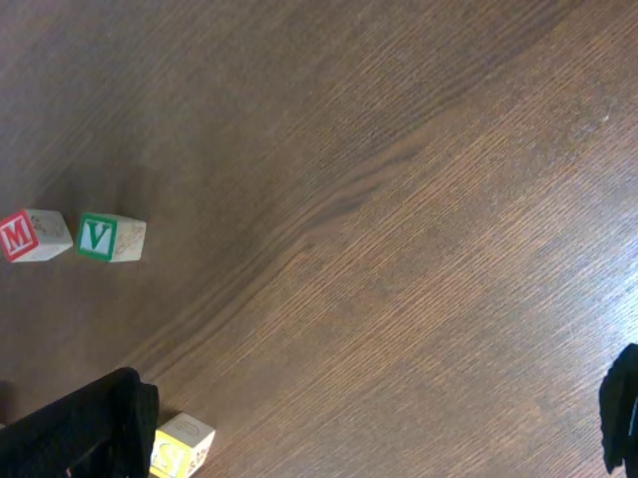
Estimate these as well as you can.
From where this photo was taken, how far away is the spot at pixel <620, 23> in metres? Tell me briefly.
Roughly 0.248 m.
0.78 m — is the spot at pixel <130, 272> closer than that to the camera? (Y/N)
Y.
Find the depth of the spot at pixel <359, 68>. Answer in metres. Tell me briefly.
Estimated at 0.293 m.
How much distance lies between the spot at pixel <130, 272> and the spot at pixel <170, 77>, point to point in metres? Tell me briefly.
Around 0.150 m.
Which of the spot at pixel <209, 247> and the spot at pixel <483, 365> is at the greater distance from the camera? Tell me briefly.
My answer is the spot at pixel <209, 247>.
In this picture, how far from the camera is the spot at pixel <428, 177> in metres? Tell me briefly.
Roughly 0.280 m from the viewpoint.
